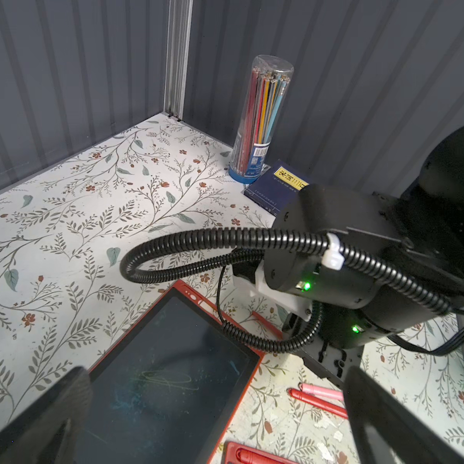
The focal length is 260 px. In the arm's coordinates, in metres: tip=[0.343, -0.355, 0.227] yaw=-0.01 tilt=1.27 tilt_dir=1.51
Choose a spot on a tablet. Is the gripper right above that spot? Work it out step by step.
Tablet: at (172, 377)
Going straight down, the gripper lands at: (179, 460)
Error right in the image ≈ -0.014 m
Error up in the image ≈ 0.064 m
Image right, in the arm's axes = (cos(yaw), sin(yaw)) = (cos(-0.01), sin(-0.01)) = (1.000, -0.010)
Image up, in the arm's axes = (-sin(yaw), cos(yaw)) = (0.010, 1.000)
Move = error right · image right + error up · image up = -0.014 · (1.000, -0.010) + 0.064 · (0.010, 1.000) = (-0.013, 0.064) m
Target = tip + move = (0.343, -0.355) + (-0.013, 0.064) = (0.330, -0.291) m
Distance to move = √((-0.013)² + 0.064²) = 0.065 m
Lined up (within 0.02 m)? 0.065 ≥ 0.02, so no
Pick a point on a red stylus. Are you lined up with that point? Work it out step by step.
Red stylus: at (296, 393)
Going straight down, the gripper lands at: (179, 460)
Error right in the image ≈ 0.126 m
Error up in the image ≈ 0.056 m
Image right, in the arm's axes = (cos(yaw), sin(yaw)) = (cos(-0.01), sin(-0.01)) = (1.000, -0.010)
Image up, in the arm's axes = (-sin(yaw), cos(yaw)) = (0.010, 1.000)
Move = error right · image right + error up · image up = 0.126 · (1.000, -0.010) + 0.056 · (0.010, 1.000) = (0.127, 0.055) m
Target = tip + move = (0.343, -0.355) + (0.127, 0.055) = (0.470, -0.300) m
Distance to move = √(0.127² + 0.055²) = 0.138 m
Lined up (within 0.02 m)? 0.138 ≥ 0.02, so no
